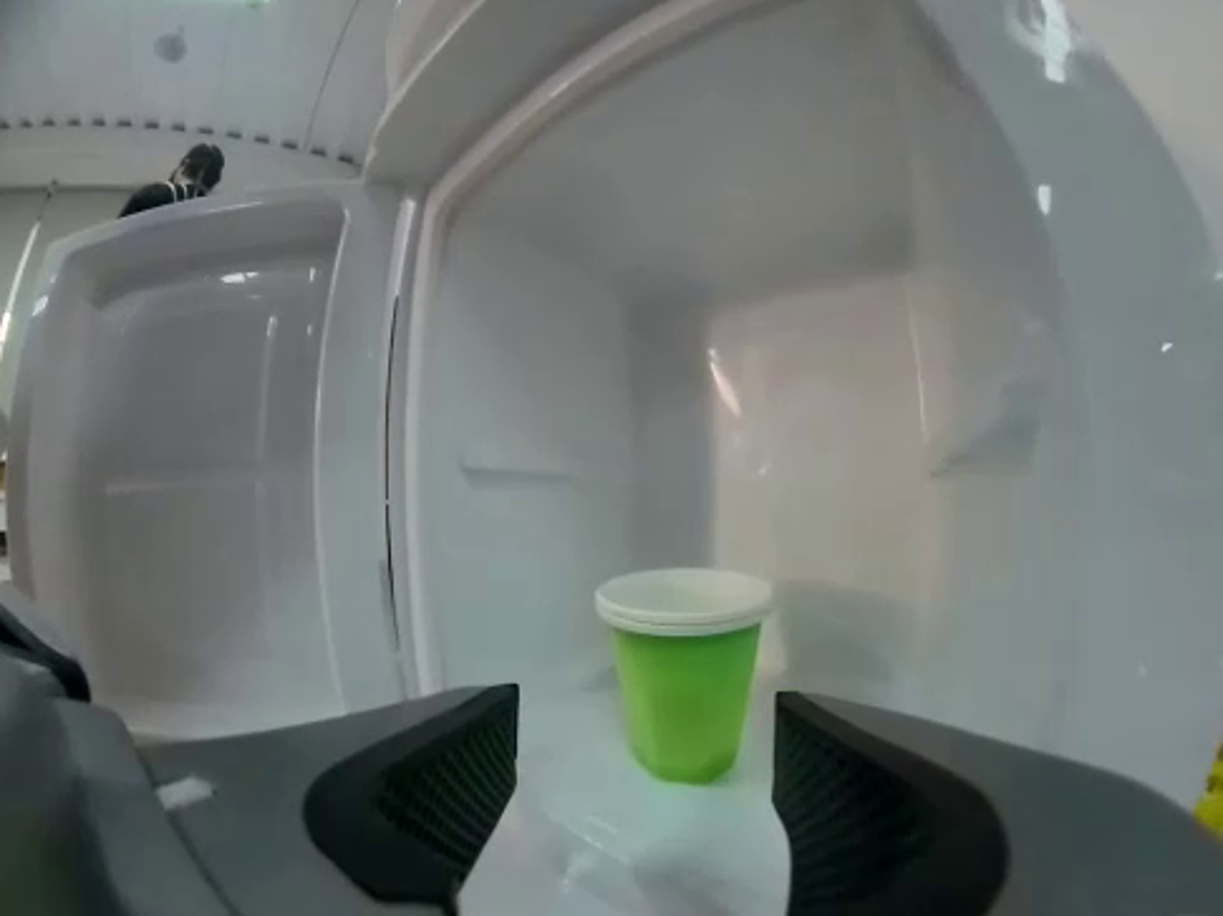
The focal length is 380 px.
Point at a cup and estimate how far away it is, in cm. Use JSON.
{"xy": [682, 677], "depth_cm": 12.9}
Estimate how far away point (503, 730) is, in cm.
8.4
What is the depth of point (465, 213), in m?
0.170
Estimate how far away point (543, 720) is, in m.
0.184
